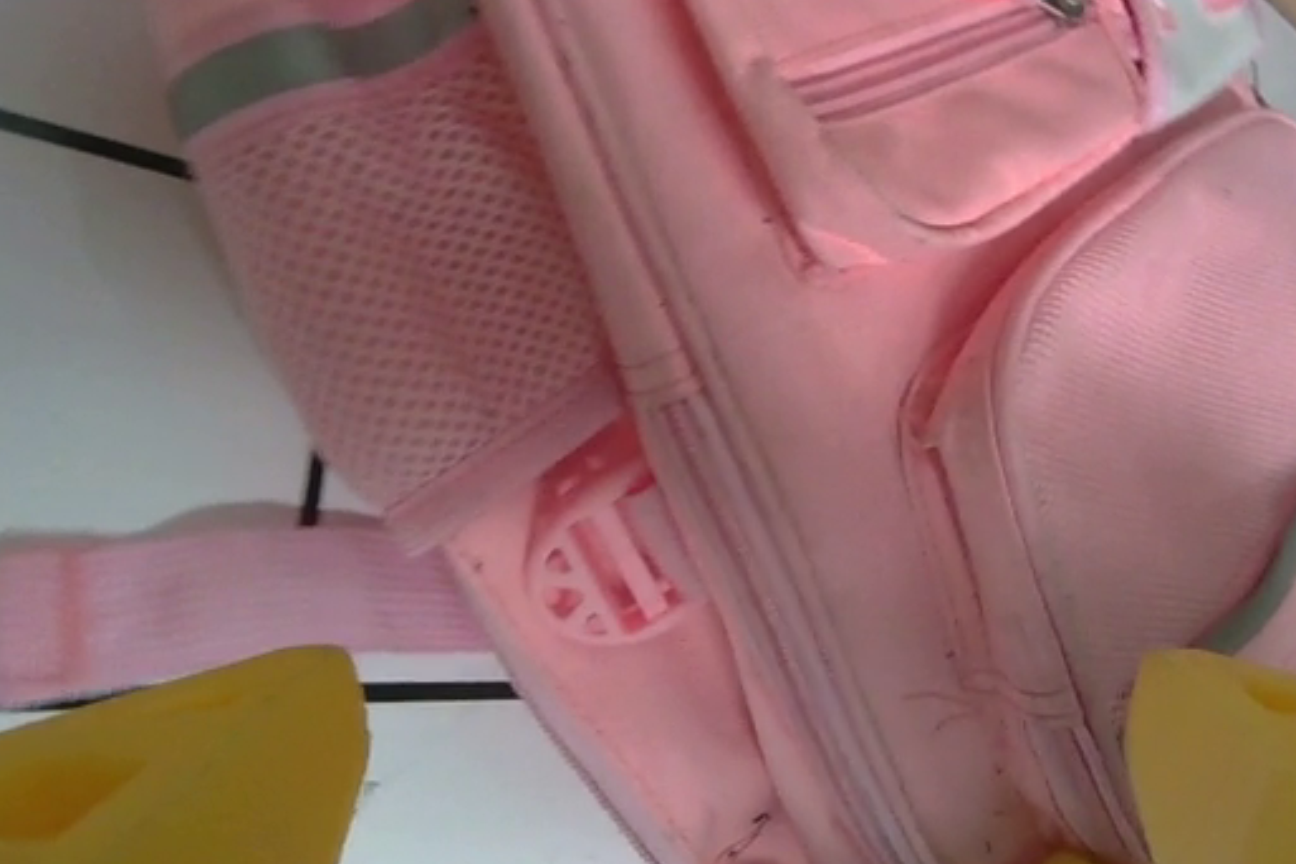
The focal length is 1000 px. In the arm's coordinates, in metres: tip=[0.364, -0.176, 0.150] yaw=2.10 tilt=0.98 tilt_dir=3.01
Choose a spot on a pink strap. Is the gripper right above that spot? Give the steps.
Pink strap: at (89, 615)
Going straight down, the gripper lands at: (268, 638)
Error right in the image: about -0.031 m
Error up in the image: about 0.004 m
Image right, in the arm's axes = (cos(yaw), sin(yaw)) = (cos(2.10), sin(2.10)) = (-0.505, 0.863)
Image up, in the arm's axes = (-sin(yaw), cos(yaw)) = (-0.863, -0.505)
Move = error right * image right + error up * image up = -0.031 * (-0.505, 0.863) + 0.004 * (-0.863, -0.505) = (0.012, -0.029) m
Goal = tip + move = (0.364, -0.176) + (0.012, -0.029) = (0.376, -0.205) m
Length of the move = sqrt(0.012^2 + (-0.029)^2) = 0.031 m
Lined up (within 0.02 m)? 0.031 >= 0.02, so no
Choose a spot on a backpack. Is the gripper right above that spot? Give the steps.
Backpack: at (764, 210)
Going straight down, the gripper lands at: (268, 638)
Error right in the image: about 0.036 m
Error up in the image: about 0.068 m
Image right, in the arm's axes = (cos(yaw), sin(yaw)) = (cos(2.10), sin(2.10)) = (-0.505, 0.863)
Image up, in the arm's axes = (-sin(yaw), cos(yaw)) = (-0.863, -0.505)
Move = error right * image right + error up * image up = 0.036 * (-0.505, 0.863) + 0.068 * (-0.863, -0.505) = (-0.077, -0.003) m
Goal = tip + move = (0.364, -0.176) + (-0.077, -0.003) = (0.287, -0.179) m
Length of the move = sqrt((-0.077)^2 + (-0.003)^2) = 0.077 m
Lined up (within 0.02 m)? 0.077 >= 0.02, so no
